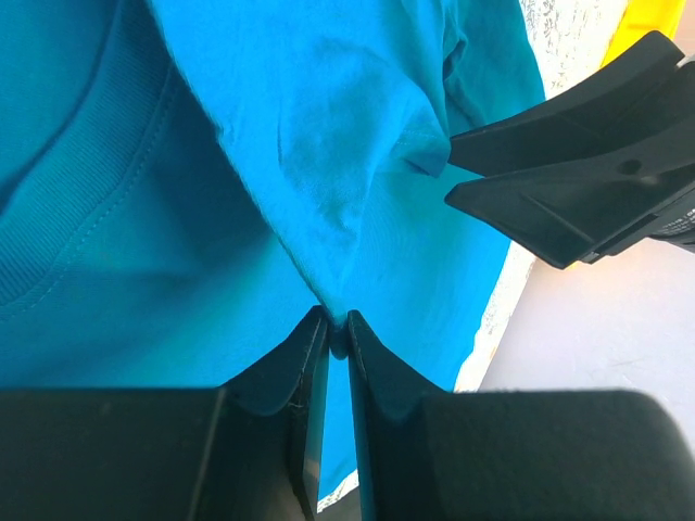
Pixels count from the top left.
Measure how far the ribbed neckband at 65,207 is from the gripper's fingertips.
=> approx. 0.086m
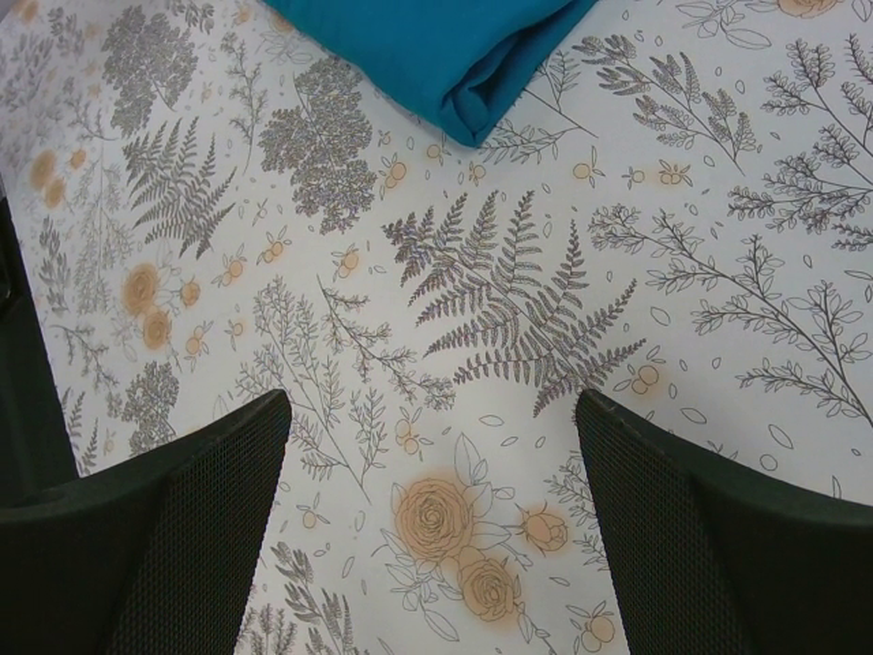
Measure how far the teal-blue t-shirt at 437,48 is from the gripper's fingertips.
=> approx. 0.207m
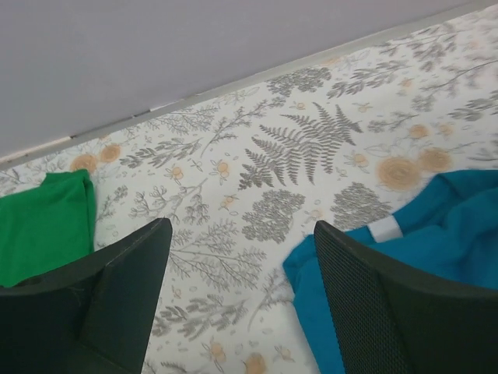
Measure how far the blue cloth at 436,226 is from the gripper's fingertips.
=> approx. 0.201m
